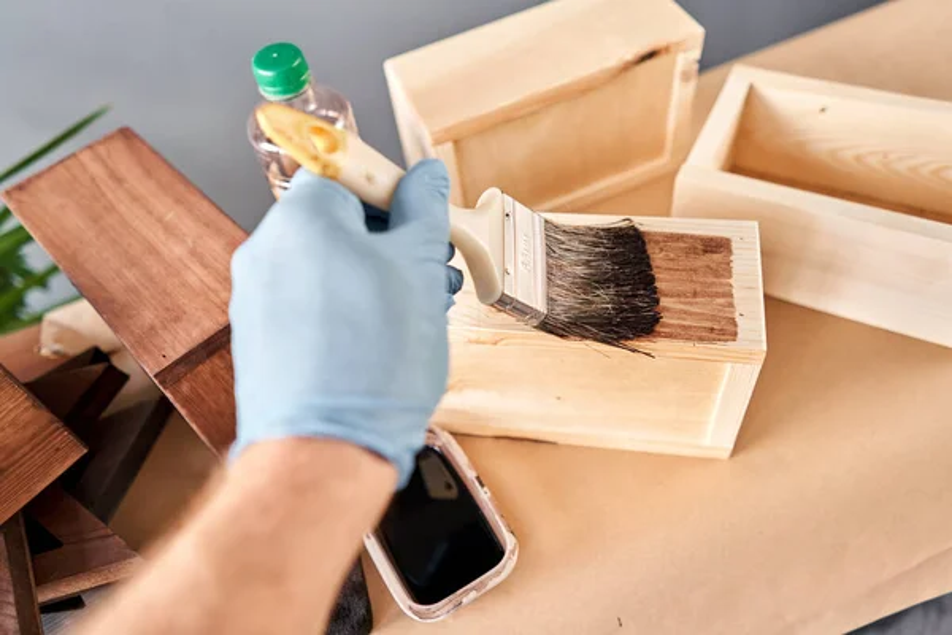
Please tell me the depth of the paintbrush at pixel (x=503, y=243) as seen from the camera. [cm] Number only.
50.7
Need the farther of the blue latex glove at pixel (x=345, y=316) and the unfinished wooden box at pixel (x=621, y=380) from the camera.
unfinished wooden box
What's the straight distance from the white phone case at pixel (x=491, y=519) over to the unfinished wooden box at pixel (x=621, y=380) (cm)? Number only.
11.6
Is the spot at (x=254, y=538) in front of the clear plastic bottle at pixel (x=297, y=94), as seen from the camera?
yep
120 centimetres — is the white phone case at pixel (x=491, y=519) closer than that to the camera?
yep
